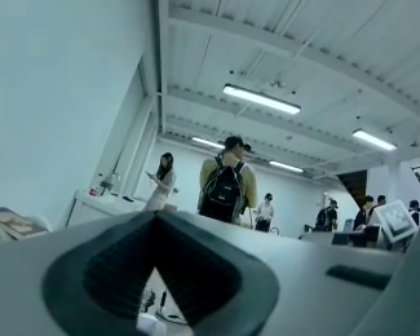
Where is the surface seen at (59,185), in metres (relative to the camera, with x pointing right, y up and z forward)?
(-0.884, -0.154, 0.982)

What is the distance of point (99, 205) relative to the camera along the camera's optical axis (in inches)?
50.73

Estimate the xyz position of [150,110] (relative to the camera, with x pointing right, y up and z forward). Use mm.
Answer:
(-986, 964, 3115)

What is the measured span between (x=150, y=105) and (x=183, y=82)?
2.222ft

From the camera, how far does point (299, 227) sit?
186.08 inches

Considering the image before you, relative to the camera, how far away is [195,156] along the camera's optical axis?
4.530 m

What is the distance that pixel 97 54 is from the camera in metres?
0.884

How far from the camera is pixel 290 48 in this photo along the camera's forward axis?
1774 millimetres

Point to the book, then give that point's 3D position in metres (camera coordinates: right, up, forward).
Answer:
(12,224), at (-0.615, -0.236, 0.447)

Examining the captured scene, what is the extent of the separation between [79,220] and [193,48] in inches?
88.61

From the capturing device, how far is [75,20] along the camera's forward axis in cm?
57.3

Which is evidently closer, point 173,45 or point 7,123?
point 7,123

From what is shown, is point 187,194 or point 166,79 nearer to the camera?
point 166,79

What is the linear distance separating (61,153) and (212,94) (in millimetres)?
2863

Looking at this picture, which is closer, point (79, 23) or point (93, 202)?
point (79, 23)

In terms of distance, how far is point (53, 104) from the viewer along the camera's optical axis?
2.215 ft

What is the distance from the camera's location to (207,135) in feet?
13.368

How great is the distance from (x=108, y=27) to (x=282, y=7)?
1.569m
